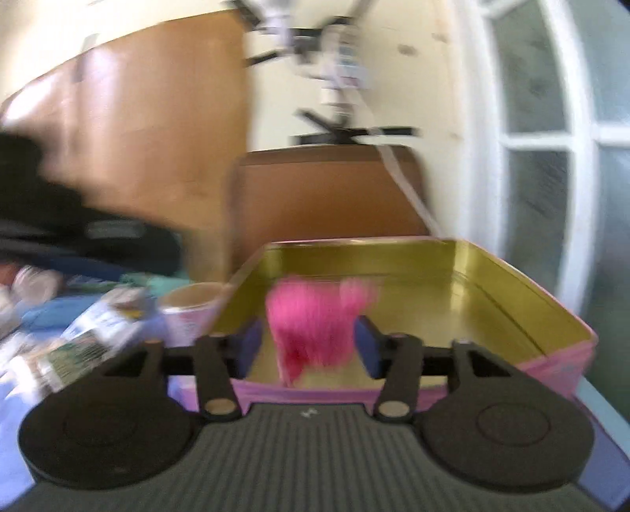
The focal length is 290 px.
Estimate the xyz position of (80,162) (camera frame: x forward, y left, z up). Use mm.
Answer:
(496, 518, 201)

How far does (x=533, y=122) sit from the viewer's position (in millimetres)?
362

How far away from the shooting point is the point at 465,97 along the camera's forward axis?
1.597ft

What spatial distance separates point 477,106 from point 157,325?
0.69 metres

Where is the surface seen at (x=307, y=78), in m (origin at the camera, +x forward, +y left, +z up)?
(0.489, 0.000, 0.330)

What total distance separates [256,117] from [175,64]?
0.22 metres

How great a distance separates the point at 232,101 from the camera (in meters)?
0.49

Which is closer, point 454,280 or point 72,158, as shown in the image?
point 454,280

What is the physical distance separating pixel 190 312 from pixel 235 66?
454 millimetres

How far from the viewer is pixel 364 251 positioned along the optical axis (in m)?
0.46

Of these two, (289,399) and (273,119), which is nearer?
(289,399)

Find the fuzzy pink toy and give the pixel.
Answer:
(315, 327)

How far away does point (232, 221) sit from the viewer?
53.2 centimetres

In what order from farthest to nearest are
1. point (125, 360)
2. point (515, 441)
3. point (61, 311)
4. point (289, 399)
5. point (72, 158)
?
point (72, 158) → point (61, 311) → point (289, 399) → point (125, 360) → point (515, 441)

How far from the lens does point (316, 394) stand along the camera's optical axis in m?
0.14

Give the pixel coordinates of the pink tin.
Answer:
(551, 360)

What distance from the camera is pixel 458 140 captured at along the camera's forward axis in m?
0.53

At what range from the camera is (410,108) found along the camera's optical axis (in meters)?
0.51

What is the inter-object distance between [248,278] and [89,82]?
0.62m
